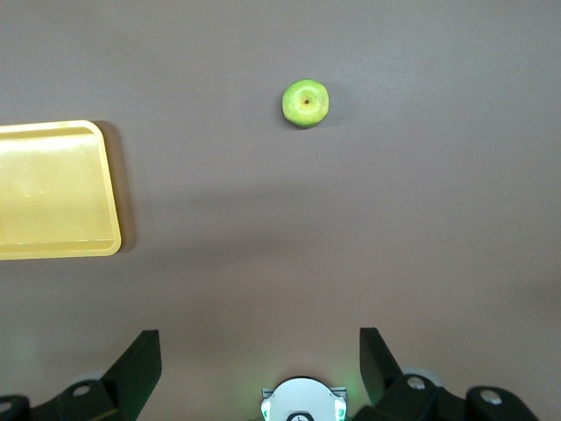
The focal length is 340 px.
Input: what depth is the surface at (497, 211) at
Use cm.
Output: Roughly 62.3 centimetres.
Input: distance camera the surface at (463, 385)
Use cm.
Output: Roughly 71.4 centimetres.
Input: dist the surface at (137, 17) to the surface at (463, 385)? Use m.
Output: Roughly 0.965 metres.
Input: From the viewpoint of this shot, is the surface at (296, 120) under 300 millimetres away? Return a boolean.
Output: False
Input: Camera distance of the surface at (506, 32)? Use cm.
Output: Roughly 55.4 centimetres.
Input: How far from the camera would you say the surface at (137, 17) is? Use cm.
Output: Roughly 59.3 centimetres.
